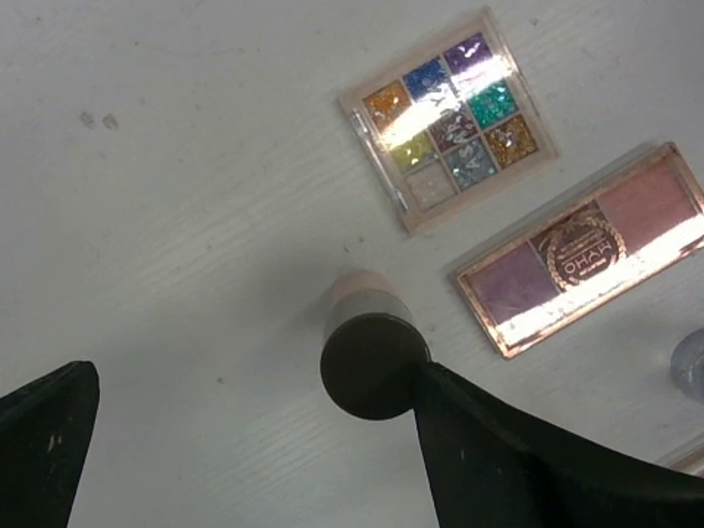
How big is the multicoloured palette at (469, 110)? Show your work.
Real size ≈ 7.0 cm
Opposite edges: (374, 161), (522, 83)
Apparent size = sqrt((522 - 374)^2 + (161 - 83)^2) = 167 px
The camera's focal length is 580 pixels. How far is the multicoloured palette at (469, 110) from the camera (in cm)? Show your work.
Distance = focal length * real size / apparent size = 580 * 7.0 / 167 = 24.3 cm
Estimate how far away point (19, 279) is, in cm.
28.2
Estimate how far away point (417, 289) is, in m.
0.264
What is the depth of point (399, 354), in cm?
15.2
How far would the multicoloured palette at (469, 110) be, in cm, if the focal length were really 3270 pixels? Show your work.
Distance = focal length * real size / apparent size = 3270 * 7.0 / 167 = 137.1 cm
